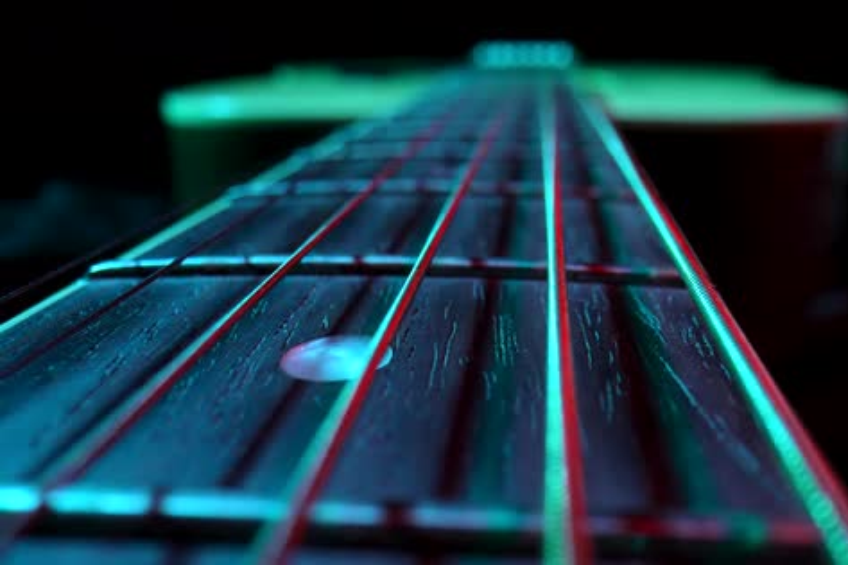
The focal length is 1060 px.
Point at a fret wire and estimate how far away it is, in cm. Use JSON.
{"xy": [384, 266], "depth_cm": 8.2}
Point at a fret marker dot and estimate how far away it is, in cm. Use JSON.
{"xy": [330, 357], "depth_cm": 6.5}
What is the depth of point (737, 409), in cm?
5.8
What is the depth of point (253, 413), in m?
0.058
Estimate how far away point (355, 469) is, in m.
0.053
